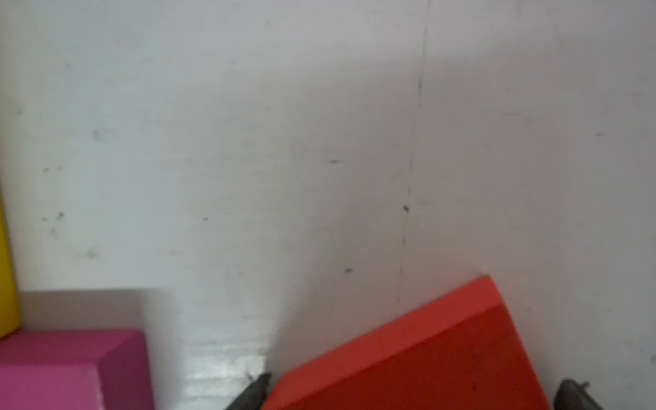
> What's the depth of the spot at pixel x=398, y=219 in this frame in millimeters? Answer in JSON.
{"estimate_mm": 91}
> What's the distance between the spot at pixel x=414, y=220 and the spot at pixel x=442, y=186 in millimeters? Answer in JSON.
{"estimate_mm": 10}
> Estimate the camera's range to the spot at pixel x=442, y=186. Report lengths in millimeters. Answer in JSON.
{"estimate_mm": 87}
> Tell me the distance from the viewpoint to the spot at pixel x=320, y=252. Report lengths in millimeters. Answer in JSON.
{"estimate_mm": 95}
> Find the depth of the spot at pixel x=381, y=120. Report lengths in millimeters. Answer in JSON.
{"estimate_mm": 87}
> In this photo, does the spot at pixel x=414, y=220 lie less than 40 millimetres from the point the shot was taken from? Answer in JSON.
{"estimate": false}
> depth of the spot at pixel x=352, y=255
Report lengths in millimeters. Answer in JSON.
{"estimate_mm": 94}
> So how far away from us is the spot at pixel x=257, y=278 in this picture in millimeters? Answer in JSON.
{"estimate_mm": 99}
